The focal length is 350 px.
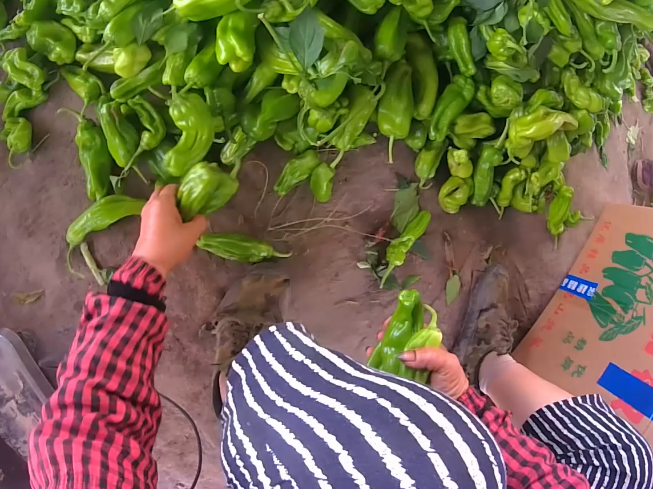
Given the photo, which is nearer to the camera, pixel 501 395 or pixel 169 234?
pixel 169 234

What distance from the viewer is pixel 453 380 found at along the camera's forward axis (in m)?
0.316

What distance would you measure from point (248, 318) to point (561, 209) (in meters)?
0.601

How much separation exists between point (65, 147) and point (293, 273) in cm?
41.6

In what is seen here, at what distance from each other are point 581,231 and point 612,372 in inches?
14.05

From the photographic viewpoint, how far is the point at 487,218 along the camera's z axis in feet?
2.060

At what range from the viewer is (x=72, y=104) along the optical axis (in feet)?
1.310

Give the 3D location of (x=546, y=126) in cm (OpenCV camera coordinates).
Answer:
(31.3, -17.1, 40.8)

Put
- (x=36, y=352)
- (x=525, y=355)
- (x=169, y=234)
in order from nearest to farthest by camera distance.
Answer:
1. (x=169, y=234)
2. (x=36, y=352)
3. (x=525, y=355)

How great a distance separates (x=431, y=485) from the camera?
0.354 ft

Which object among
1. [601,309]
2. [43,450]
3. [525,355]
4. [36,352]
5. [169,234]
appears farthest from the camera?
[525,355]

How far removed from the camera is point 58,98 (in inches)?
15.57

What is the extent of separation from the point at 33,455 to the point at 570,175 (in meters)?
0.957

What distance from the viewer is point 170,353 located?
464 millimetres

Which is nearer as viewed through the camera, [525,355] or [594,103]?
[594,103]

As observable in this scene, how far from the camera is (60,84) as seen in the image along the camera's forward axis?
1.268 ft

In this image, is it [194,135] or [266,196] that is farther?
[266,196]

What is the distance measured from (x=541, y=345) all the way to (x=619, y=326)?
0.172m

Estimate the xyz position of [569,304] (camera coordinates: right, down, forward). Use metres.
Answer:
(0.503, 0.113, 0.587)

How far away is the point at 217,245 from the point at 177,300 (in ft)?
0.322

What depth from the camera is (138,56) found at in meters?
0.344

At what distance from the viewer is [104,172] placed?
0.425 meters

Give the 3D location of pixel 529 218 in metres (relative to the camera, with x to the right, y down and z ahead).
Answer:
(0.410, -0.058, 0.622)
